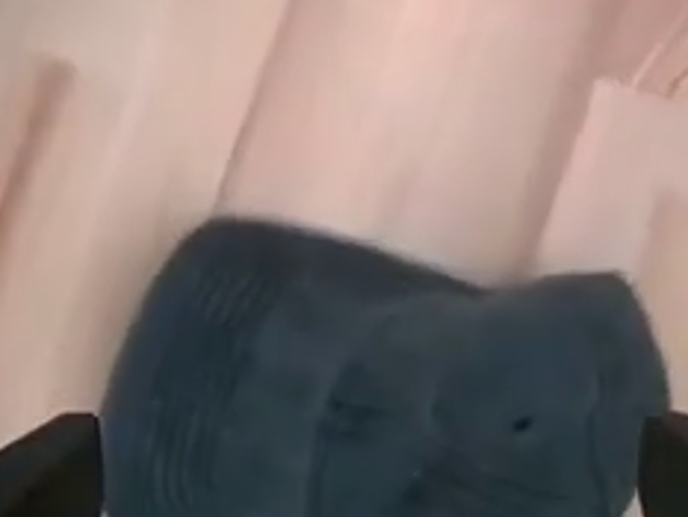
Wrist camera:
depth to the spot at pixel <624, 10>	0.441 metres
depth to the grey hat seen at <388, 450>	0.336 metres
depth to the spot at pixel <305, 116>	0.407 metres
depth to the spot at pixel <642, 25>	0.443 metres
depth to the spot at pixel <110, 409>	0.339 metres
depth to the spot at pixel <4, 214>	0.378 metres
